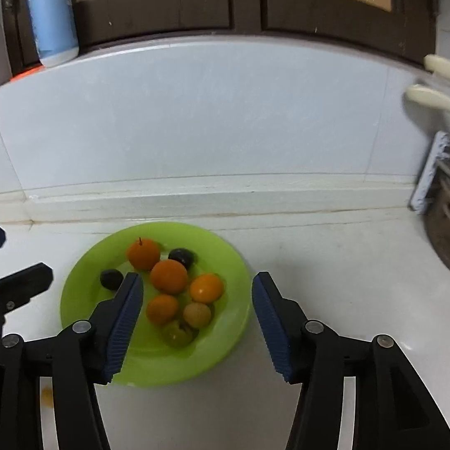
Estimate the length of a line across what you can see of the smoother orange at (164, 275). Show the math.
True size ≈ 4.0 cm
Endpoints: (150, 272), (187, 281)
Size in pixels = √((187 - 150)² + (281 - 272)²) = 38 px
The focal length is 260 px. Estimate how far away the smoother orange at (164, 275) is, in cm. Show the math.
Depth = focal length × true size / size in pixels = 260 × 4.0 / 38 = 27.4 cm
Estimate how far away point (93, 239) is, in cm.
35.7
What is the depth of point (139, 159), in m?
0.339
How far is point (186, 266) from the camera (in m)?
0.287
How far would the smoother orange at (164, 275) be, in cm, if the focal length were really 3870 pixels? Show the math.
Depth = focal length × true size / size in pixels = 3870 × 4.0 / 38 = 407.4 cm
